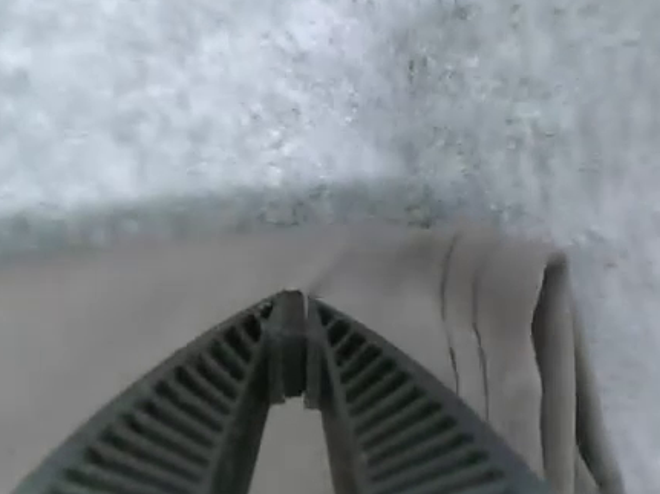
From the viewpoint of this photo, the point at (513, 77) is 16.1cm away.
Of the two, the point at (172, 9) and the point at (189, 413), the one nearest the camera is the point at (189, 413).
The point at (556, 165) has a depth from the camera of 16.6cm.
Along the camera's viewing axis, the point at (193, 401) is 10.3cm out.
The camera sees the point at (42, 45) at a depth of 16.3cm.
The segment joining the point at (189, 413) and the point at (356, 201) has a length of 8.1cm.
